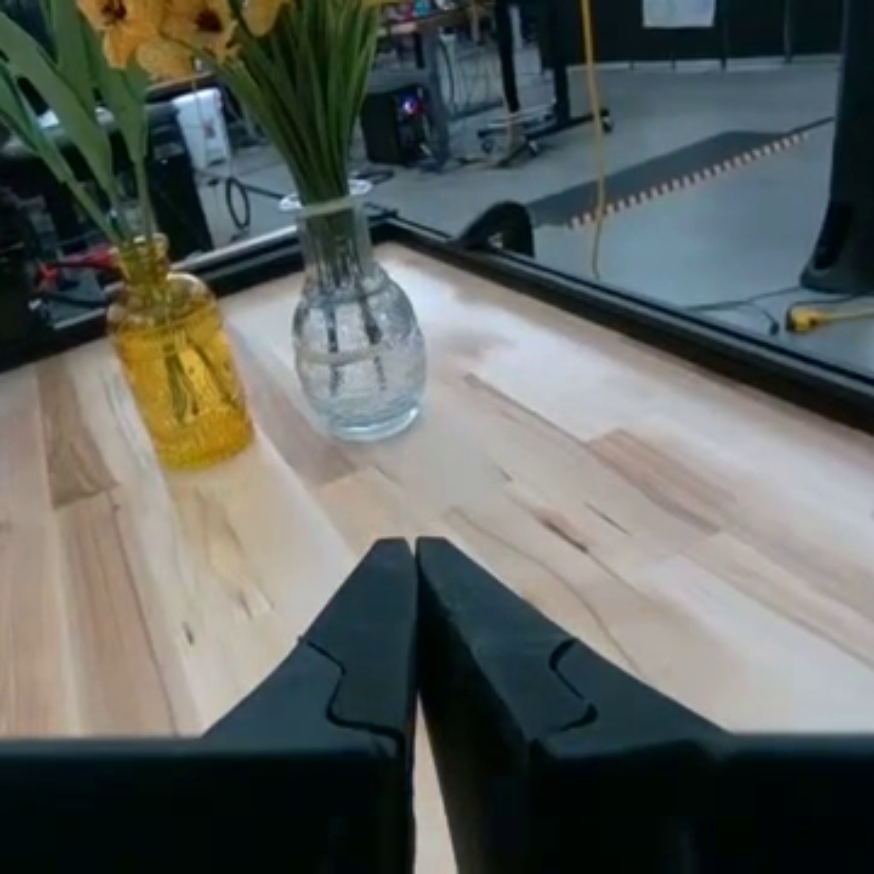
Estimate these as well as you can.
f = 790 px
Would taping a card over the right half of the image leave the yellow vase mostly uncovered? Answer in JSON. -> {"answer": "yes"}
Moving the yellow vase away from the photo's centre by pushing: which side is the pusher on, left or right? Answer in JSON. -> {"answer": "right"}
